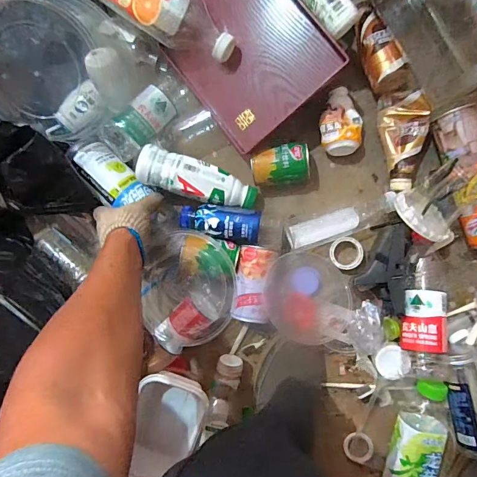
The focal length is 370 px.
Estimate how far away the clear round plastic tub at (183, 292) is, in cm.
62.8
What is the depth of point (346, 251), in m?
0.63
